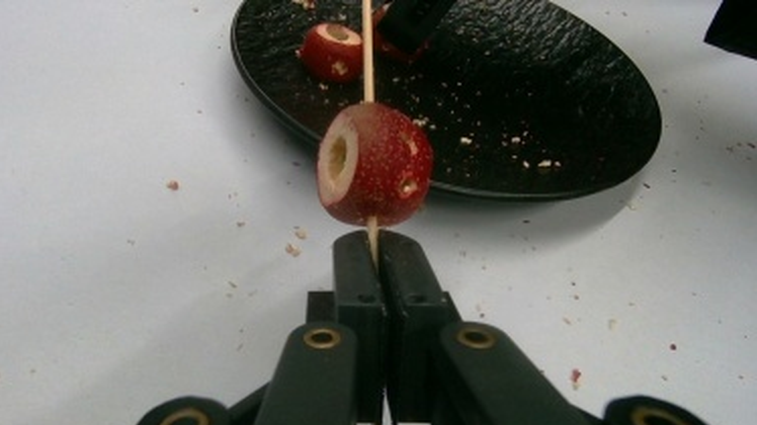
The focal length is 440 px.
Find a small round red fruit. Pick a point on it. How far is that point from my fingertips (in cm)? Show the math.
Where the fingertips would meet: at (365, 272), depth ≈ 11.4 cm
Small round red fruit: at (373, 166), depth ≈ 8.9 cm
Forward = object depth - fingertip depth = 8.9 - 11.4 = -2.5 cm
Right of the fingertips ≈ 0.0 cm
Down from the fingertips ≈ -2.3 cm
Straight-line distance = √(forward² + right² + down²) = √((-2.5)² + 0.0² + (-2.3)²) = 3.4 cm
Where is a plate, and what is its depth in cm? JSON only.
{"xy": [529, 96], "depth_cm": 22.4}
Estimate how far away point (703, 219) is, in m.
0.195
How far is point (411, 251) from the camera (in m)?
0.093
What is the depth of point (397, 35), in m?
0.206
